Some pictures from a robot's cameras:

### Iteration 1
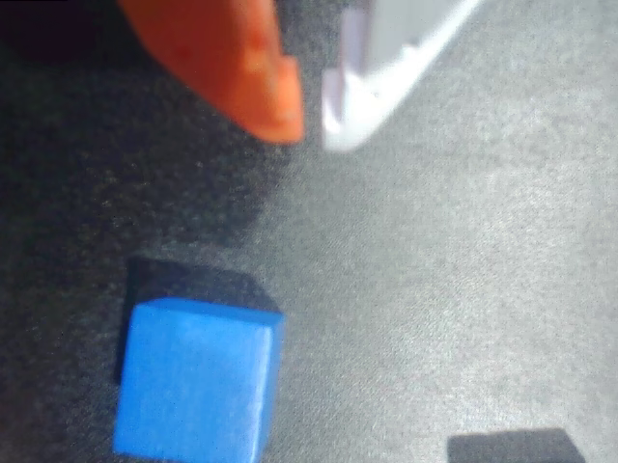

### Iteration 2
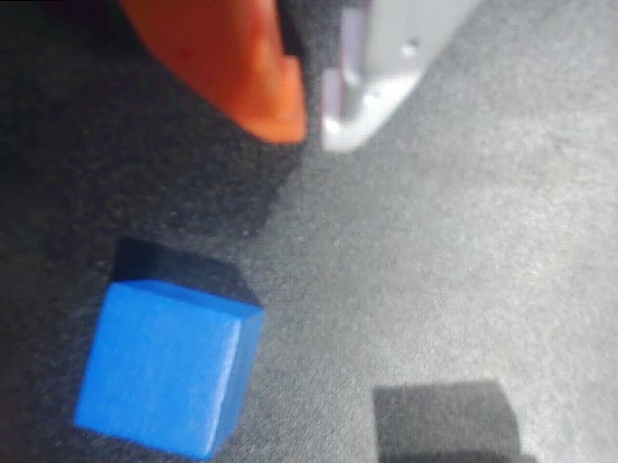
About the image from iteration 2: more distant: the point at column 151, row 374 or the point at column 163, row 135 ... The point at column 163, row 135.
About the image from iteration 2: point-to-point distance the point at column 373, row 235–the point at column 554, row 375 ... 7.1 cm.
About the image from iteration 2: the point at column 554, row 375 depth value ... 19.1 cm.
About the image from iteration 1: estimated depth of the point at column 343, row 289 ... 16.5 cm.
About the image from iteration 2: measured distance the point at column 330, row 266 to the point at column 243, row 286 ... 2.6 cm.
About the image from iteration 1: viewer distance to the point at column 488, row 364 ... 16.4 cm.
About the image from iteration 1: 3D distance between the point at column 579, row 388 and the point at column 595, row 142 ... 6.6 cm.
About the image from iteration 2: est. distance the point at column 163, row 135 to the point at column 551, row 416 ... 14.5 cm.
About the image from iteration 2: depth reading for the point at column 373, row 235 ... 18.6 cm.
